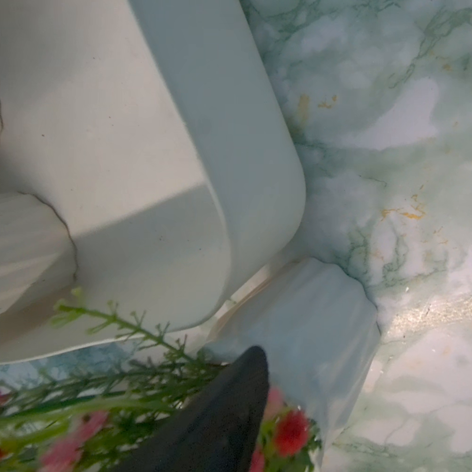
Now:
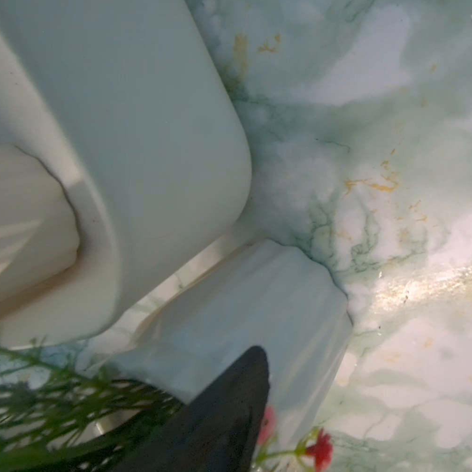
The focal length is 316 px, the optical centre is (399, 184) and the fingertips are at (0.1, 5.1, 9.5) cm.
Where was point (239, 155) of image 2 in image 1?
[299, 188]
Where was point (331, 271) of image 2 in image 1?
[364, 286]
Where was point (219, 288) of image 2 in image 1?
[279, 296]
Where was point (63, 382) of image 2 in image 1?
[171, 362]
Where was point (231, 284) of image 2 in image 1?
[288, 293]
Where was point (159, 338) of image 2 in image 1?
[238, 332]
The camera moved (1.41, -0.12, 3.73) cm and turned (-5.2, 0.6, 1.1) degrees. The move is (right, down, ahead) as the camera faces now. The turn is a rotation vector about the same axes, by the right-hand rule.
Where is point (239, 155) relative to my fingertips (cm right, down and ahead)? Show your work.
Match in image 1: (299, 188)
Lens distortion: small
Corrected for the turn = (299, 188) rotated by (5.2, -0.6, -1.1) degrees = (295, 161)
Parallax in x = 295 − 239 = 56 px
Pixels from centre = 295 − 399 = -104 px
Depth = (focal length × move right − pixels from centre × move ahead) ÷ parallax = (316 × 1.41 − (-104) × 3.73) ÷ 56 = (445.56 − (-387.92)) ÷ 56 = 833.48 ÷ 56 = 14.9 cm
Right of the camera = (x − centre x) × depth ÷ focal length = (239 − 399) × 14.9 ÷ 316 = -7.5 cm
Down from the camera = (y − centre y) × depth ÷ focal length = (155 − 184) × 14.9 ÷ 316 = -1.4 cm
From the fingertips = (right, down, depth) − fingertips = (-7.5, -1.4, 14.9) − (0.1, 5.1, 9.5) = (-7.6, -6.5, 5.4) cm
Between the fingers? no
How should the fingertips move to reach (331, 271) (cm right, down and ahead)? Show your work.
Match in image 1: (364, 286)
Lens distortion: small
Corrected for the turn = (364, 286) rotated by (5.2, -0.6, -1.1) degrees = (363, 256)
Parallax in x = 363 − 331 = 32 px
Pixels from centre = 363 − 399 = -36 px
Depth = (focal length × move right − pixels from centre × move ahead) ÷ parallax = (316 × 1.41 − (-36) × 3.73) ÷ 32 = (445.56 − (-134.28)) ÷ 32 = 579.84 ÷ 32 = 18.1 cm
Right of the camera ≈ -3.9 cm
Down from the camera ≈ 4.7 cm
From the fingertips = (right, down, depth) − fingertips = (-3.9, 4.7, 18.1) − (0.1, 5.1, 9.5) = (-4.0, -0.4, 8.6) cm
Between the fingers? no
